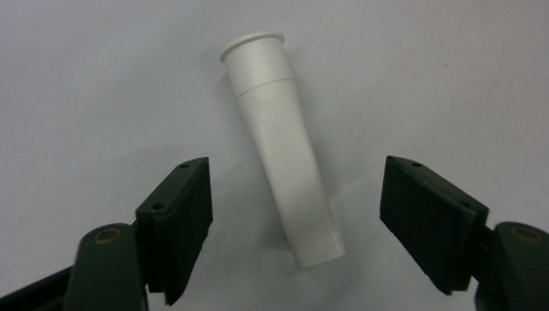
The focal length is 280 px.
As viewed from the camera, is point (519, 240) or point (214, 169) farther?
point (214, 169)

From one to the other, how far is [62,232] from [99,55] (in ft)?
0.267

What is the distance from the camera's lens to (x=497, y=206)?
0.131 m

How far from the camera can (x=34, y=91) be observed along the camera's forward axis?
0.125 meters

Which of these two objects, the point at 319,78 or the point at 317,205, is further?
the point at 319,78

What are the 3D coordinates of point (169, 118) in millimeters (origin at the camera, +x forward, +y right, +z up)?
(127, -47, 17)

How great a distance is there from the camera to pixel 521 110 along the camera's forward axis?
131 mm

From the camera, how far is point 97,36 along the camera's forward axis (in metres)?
0.126

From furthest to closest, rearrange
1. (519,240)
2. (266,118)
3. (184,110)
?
(184,110)
(266,118)
(519,240)

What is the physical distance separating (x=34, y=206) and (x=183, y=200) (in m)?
0.100

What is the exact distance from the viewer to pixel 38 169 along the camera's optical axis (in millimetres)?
125

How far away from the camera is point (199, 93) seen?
0.417 feet

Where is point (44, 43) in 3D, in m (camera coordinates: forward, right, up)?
(0.125, -0.103, 0.050)

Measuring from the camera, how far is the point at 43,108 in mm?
125

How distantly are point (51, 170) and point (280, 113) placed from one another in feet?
0.350

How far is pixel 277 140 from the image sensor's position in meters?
0.107

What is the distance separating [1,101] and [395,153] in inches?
7.01

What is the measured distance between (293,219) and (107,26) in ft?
0.389

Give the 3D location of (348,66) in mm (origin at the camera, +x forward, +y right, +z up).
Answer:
(129, 34, 41)

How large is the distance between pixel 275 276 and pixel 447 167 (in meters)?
0.094

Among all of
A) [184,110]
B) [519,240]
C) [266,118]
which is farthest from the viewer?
[184,110]

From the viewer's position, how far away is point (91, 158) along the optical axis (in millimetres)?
126

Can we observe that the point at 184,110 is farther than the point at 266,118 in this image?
Yes
